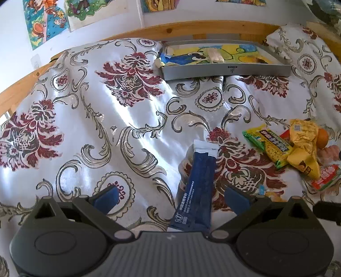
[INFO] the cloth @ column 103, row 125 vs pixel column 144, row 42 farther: pixel column 144, row 42
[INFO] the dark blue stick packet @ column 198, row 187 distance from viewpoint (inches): 8.0
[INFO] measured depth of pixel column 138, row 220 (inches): 6.9
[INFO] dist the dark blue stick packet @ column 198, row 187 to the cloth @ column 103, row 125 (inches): 7.1
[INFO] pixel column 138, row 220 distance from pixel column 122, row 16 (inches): 26.5
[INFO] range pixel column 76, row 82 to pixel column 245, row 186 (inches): 14.8
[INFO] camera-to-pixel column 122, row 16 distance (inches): 19.6
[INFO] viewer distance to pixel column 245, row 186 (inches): 8.0
